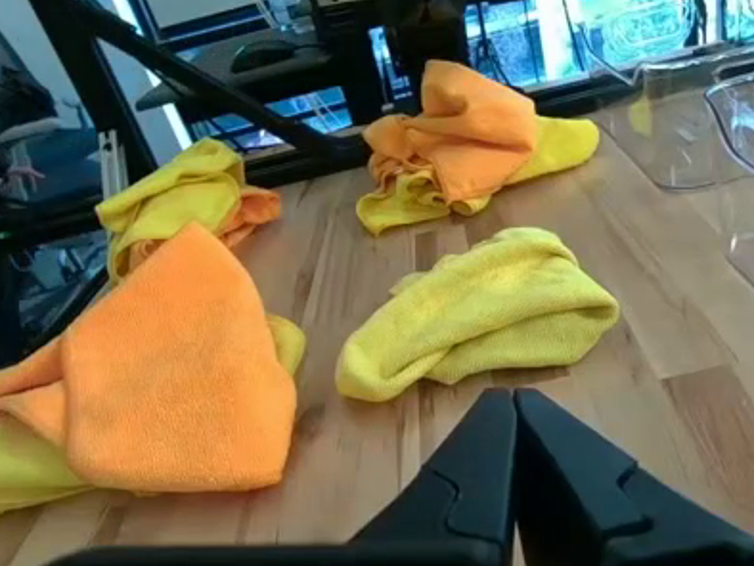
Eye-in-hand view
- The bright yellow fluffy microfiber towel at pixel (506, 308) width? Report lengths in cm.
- Looks like 6.9 centimeters.
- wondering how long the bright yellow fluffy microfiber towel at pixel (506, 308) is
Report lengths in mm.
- I'd guess 143 millimeters.
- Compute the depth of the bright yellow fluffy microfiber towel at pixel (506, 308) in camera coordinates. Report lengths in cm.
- About 35.0 centimeters.
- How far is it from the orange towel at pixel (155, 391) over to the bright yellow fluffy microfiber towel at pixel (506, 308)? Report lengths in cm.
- Looks like 20.1 centimeters.
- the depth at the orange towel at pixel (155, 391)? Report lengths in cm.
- It's about 34.5 centimeters away.
